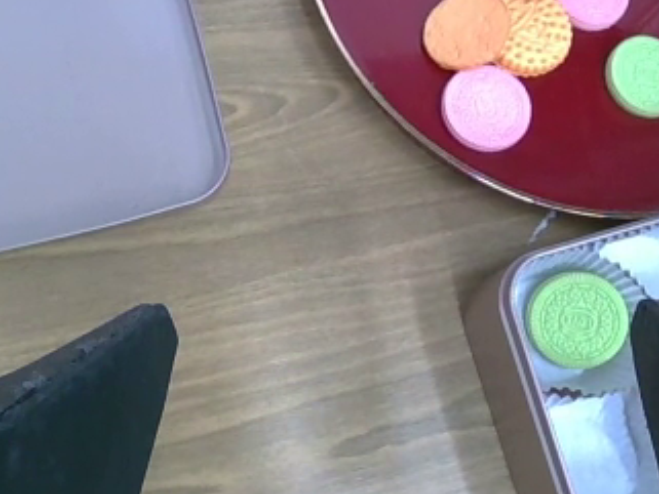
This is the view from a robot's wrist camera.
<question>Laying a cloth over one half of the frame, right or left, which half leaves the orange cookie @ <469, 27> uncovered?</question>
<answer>left</answer>
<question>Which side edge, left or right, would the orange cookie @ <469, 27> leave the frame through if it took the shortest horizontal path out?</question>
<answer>right</answer>
